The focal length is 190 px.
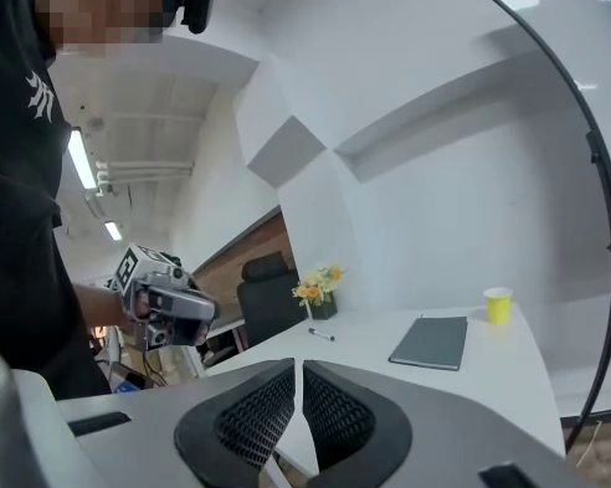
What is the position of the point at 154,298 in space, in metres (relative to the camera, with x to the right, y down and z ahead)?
(-0.206, 0.069, 0.205)

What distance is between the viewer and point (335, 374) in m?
0.076

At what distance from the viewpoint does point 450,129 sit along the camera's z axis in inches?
22.22

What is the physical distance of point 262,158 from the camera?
89.1 cm

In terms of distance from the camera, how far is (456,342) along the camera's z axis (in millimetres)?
310

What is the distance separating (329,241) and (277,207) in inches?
20.26

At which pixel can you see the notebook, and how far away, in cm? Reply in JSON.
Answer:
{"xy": [431, 342], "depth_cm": 34.9}

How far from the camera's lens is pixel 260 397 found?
2.52 inches

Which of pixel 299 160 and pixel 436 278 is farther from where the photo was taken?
pixel 299 160

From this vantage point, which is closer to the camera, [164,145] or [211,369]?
[211,369]

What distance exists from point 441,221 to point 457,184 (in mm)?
155

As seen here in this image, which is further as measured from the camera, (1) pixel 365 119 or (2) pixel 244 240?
(2) pixel 244 240

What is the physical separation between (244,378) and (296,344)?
578 mm

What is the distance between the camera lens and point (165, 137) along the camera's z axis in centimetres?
192.7

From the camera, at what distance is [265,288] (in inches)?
46.81

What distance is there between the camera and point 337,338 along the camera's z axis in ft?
1.803

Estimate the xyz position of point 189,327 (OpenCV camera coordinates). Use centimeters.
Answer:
(-17.3, 12.0, 23.1)

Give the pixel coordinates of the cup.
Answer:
(497,307)

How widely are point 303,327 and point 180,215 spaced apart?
11.226 ft
